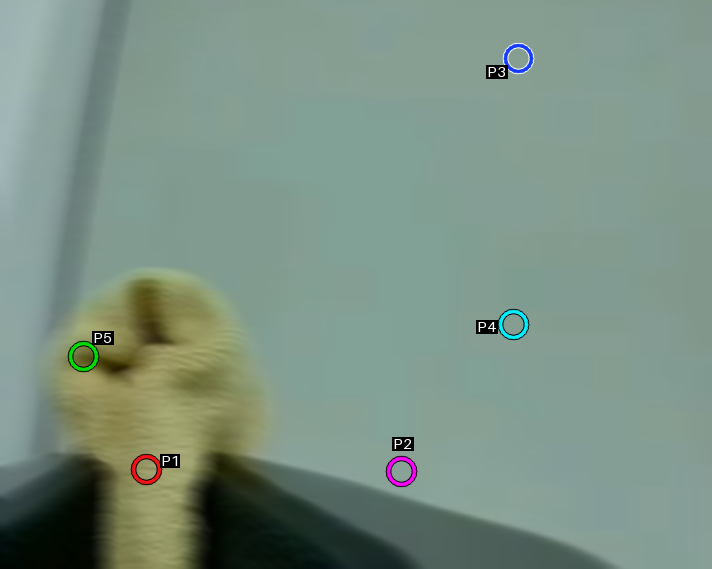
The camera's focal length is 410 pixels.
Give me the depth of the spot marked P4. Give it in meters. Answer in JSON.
{"estimate_m": 0.629}
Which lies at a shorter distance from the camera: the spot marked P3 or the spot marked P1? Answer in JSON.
{"estimate": "spot marked P1"}
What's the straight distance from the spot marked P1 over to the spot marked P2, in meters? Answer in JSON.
{"estimate_m": 0.555}
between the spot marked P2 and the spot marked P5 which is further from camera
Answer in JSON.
{"estimate": "spot marked P2"}
